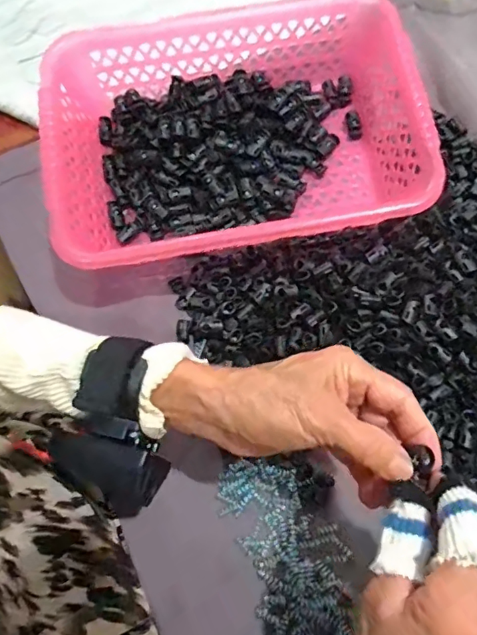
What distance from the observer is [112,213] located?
0.456 m

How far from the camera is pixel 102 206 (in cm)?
45.0

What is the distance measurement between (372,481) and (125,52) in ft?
1.352

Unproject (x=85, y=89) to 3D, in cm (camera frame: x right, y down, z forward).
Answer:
(-14.1, -21.1, 47.1)

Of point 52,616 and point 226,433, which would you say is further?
point 52,616

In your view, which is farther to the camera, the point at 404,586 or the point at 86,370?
the point at 86,370

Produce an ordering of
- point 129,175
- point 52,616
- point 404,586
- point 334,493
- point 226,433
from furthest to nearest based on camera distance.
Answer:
point 129,175 → point 334,493 → point 52,616 → point 226,433 → point 404,586

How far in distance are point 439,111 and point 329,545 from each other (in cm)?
40.0

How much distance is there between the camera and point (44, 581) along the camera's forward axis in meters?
0.321

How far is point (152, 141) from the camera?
460mm

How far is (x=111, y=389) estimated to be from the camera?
278mm

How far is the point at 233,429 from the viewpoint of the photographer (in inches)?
10.49

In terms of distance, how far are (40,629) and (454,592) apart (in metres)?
0.241

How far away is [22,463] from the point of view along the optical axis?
35.5cm

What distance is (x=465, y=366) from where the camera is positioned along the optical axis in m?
0.372

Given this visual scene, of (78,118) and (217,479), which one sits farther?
(78,118)

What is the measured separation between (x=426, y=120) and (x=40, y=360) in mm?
338

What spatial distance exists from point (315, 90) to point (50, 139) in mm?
257

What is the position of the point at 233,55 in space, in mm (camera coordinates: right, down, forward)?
(-4, -244, 465)

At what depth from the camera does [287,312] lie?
0.406 m

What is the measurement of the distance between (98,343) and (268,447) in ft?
0.382

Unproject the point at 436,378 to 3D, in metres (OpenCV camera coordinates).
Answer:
(0.158, 0.048, 0.380)

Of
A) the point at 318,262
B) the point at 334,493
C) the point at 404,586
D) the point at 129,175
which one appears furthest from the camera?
the point at 129,175
